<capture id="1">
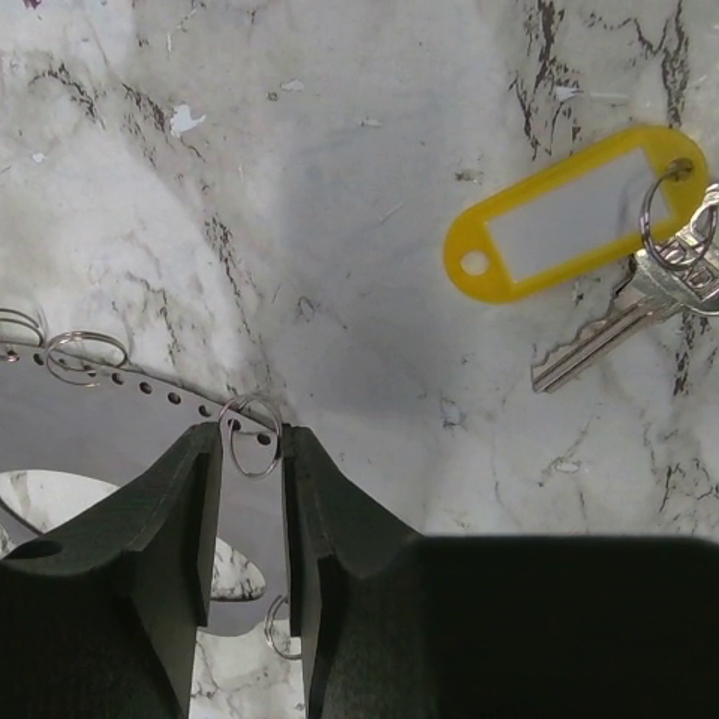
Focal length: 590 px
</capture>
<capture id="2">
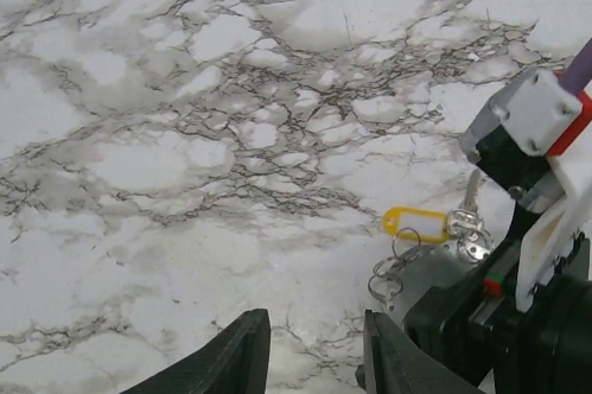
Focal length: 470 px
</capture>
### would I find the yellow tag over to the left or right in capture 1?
right

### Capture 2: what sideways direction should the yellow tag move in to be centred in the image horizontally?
left

